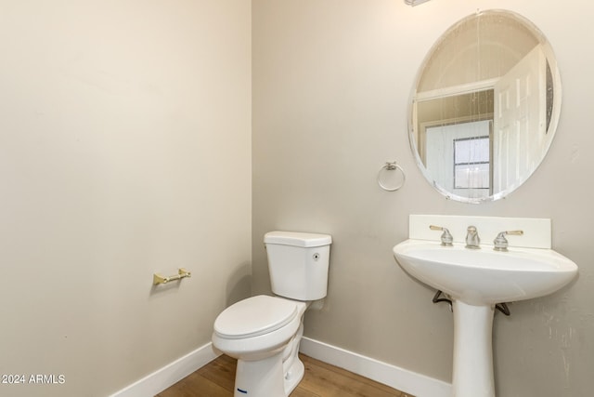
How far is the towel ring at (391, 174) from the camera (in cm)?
140.1
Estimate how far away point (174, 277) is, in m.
1.404
